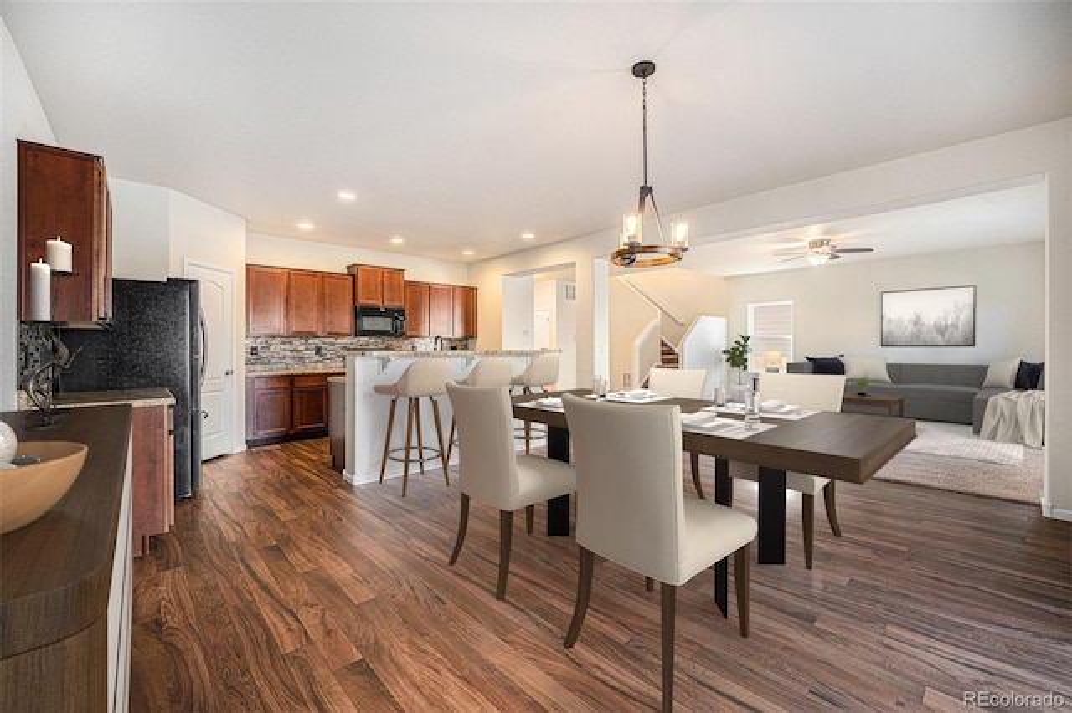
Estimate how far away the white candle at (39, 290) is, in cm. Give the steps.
Opposite edges: (39, 259), (41, 322)
Real size ~ 24.7 cm
Size in the image = sqrt((41 - 39)**2 + (322 - 259)**2) = 63 px
Focal length ~ 470 px
Depth = focal length * real size / size in the image = 470 * 24.7 / 63 = 184.3 cm
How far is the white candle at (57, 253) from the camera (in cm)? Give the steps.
Opposite edges: (59, 236), (59, 273)
Real size ~ 15.2 cm
Size in the image = 273 - 236 = 37 px
Depth = focal length * real size / size in the image = 470 * 15.2 / 37 = 193.1 cm
